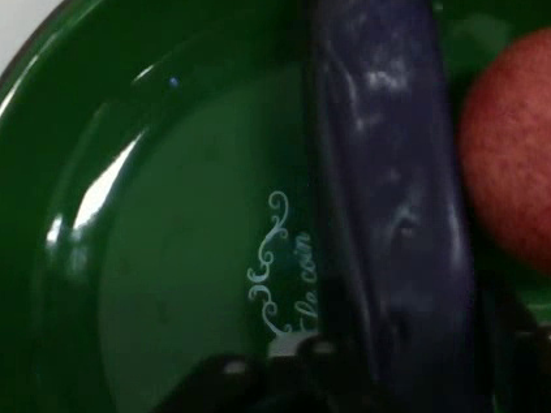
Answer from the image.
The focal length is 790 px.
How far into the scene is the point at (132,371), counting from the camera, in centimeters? About 22.8 centimeters.
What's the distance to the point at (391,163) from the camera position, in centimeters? About 18.9 centimeters.
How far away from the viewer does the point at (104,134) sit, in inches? About 9.3 inches.
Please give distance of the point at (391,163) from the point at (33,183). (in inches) About 4.1 inches.
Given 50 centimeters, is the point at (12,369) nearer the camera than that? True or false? True.
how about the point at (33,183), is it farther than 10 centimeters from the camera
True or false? True.
